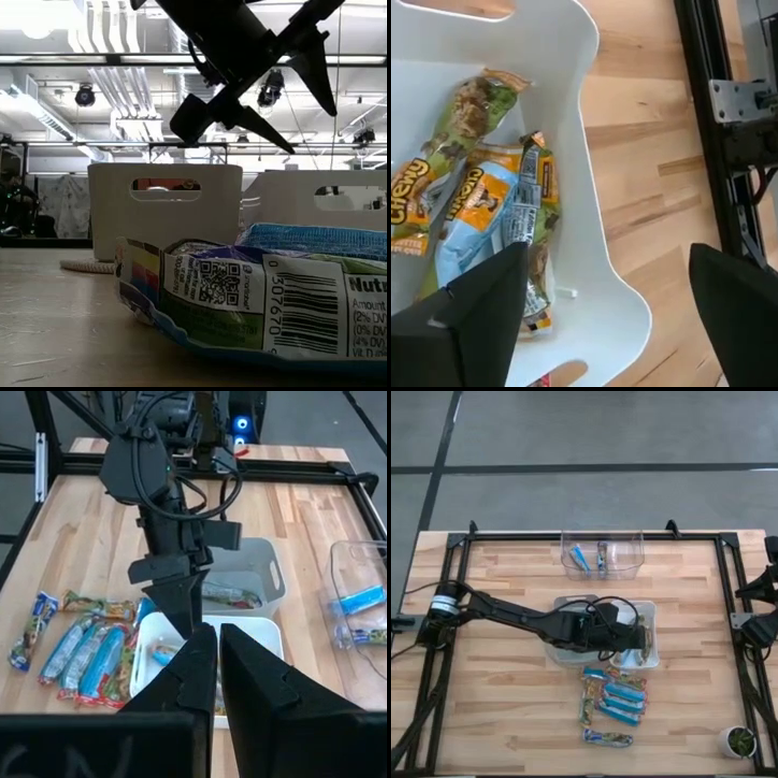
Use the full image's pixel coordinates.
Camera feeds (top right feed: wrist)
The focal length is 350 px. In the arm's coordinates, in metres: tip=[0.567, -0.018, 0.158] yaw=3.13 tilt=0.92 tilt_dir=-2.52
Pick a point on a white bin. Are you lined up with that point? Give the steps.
White bin: at (591, 194)
Going straight down, the gripper lands at: (460, 254)
Gap right in the image ~ 0.070 m
Gap up in the image ~ 0.036 m
Image right, in the arm's axes = (cos(yaw), sin(yaw)) = (cos(3.13), sin(3.13)) = (-1.000, 0.012)
Image up, in the arm's axes = (-sin(yaw), cos(yaw)) = (-0.012, -1.000)
Move = gap right * image right + gap up * image up = 0.070 * (-1.000, 0.012) + 0.036 * (-0.012, -1.000) = (-0.070, -0.035) m
Target = tip + move = (0.567, -0.018) + (-0.070, -0.035) = (0.497, -0.053) m
Length of the move = sqrt((-0.070)**2 + (-0.035)**2) = 0.078 m
Lined up (within 0.02 m)? 0.078 >= 0.02, so no
